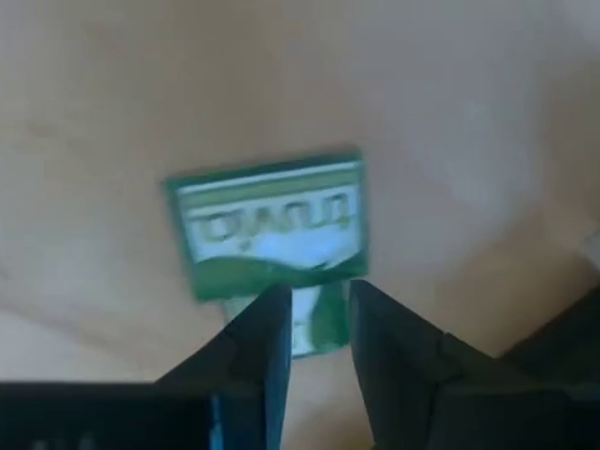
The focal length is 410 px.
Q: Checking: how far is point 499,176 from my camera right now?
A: 105 millimeters.
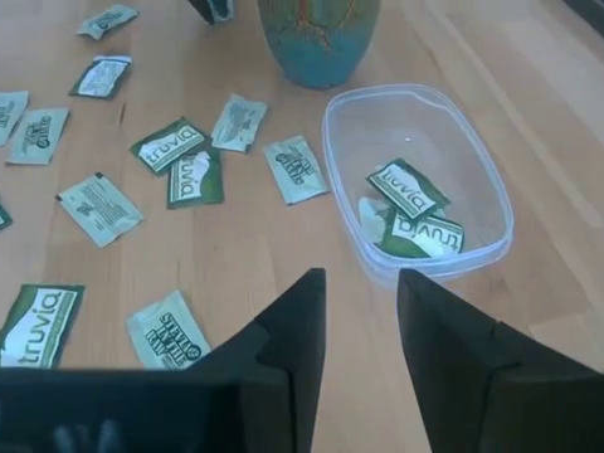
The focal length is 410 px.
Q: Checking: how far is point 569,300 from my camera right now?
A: 242 millimeters.
